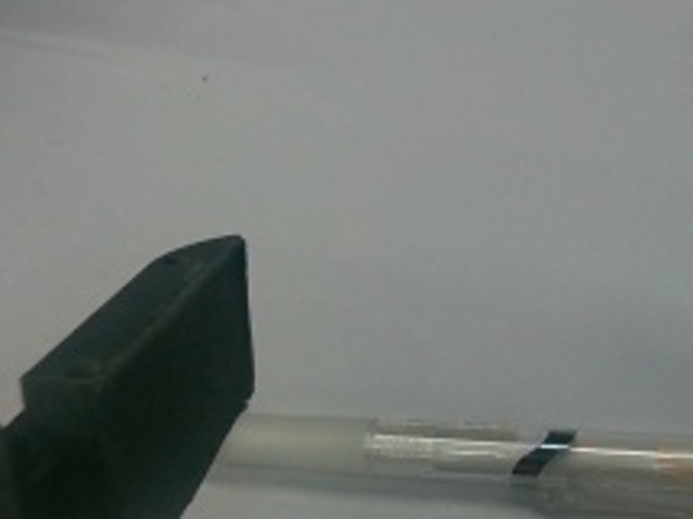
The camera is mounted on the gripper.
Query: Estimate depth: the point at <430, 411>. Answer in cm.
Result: It's about 16.1 centimetres away.
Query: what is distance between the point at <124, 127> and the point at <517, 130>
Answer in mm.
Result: My estimate is 132 millimetres.
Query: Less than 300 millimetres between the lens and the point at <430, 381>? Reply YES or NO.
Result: YES
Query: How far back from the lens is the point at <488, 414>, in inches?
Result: Maybe 6.2 inches.
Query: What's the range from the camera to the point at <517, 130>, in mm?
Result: Looks like 205 millimetres.
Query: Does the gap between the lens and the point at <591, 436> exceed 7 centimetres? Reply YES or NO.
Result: YES
